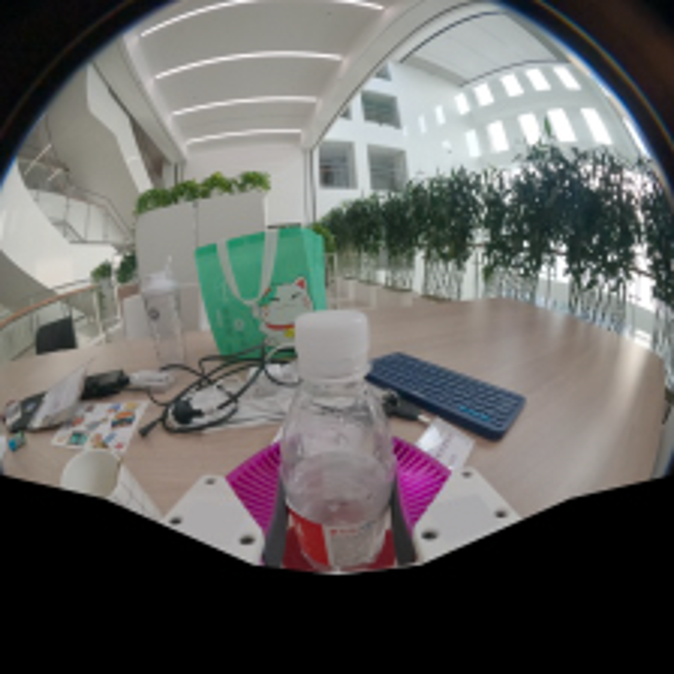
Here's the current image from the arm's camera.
camera-to-pixel (284, 239) distance:
17.9 inches
distant one of the light wooden table at pixel (558, 392), the green tote bag at pixel (257, 293):
the green tote bag
distance from camera to the dark blue keyboard at pixel (443, 392):
13.6 inches
pixel (549, 323) z distance from camera:
28.2 inches
pixel (160, 242) range from camera:
84.8 inches
sensor-to-pixel (398, 413) distance:
12.6 inches
pixel (160, 242) to the dark blue keyboard at pixel (443, 392) dist:
114.3 inches
